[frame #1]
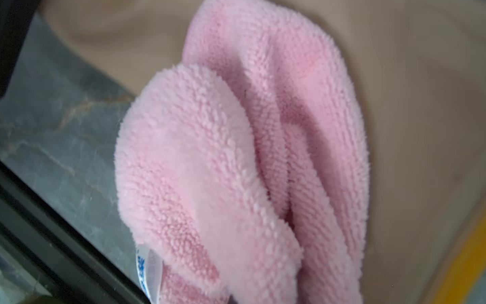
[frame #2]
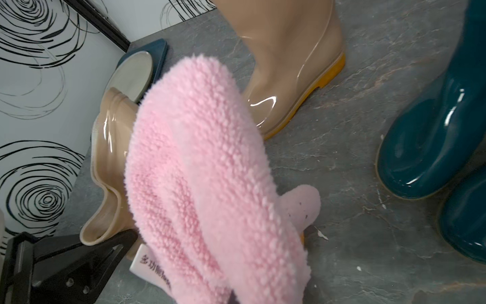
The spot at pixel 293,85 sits 35 cm from the camera.
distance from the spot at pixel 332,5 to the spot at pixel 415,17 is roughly 16 cm
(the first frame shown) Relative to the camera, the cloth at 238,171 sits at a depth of 7 cm.
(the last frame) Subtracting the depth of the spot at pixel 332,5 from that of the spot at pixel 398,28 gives 5 cm.
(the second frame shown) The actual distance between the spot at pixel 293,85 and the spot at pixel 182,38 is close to 45 cm.
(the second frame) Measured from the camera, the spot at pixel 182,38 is 67 cm away.
